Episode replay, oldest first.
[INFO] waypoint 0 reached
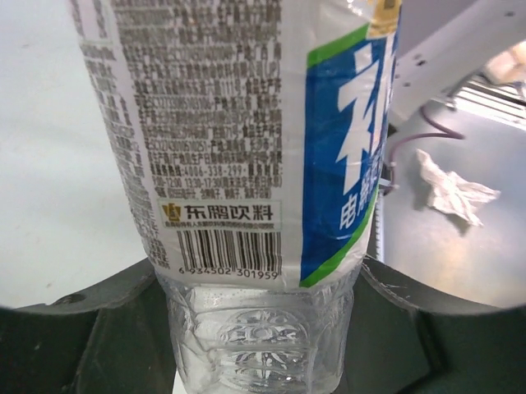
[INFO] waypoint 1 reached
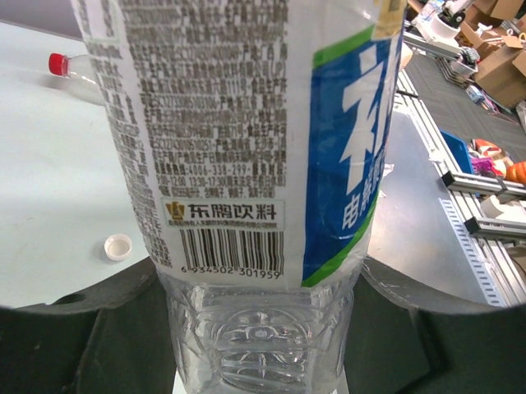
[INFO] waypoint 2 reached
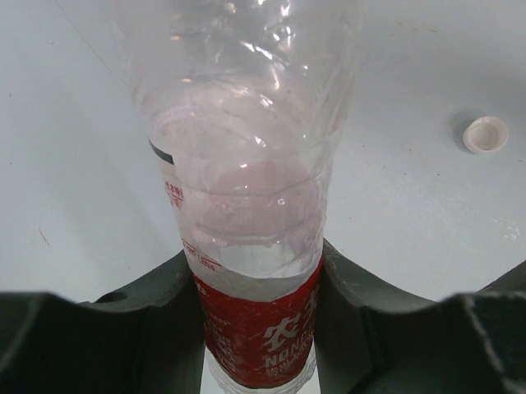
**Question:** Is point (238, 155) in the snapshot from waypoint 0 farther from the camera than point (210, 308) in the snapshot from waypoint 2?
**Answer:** no

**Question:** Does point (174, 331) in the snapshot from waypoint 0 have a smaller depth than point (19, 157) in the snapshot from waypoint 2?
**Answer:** yes

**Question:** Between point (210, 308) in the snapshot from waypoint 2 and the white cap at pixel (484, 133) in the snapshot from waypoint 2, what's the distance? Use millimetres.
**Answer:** 294mm

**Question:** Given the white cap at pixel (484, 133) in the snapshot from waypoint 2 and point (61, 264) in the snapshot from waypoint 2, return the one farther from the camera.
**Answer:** point (61, 264) in the snapshot from waypoint 2

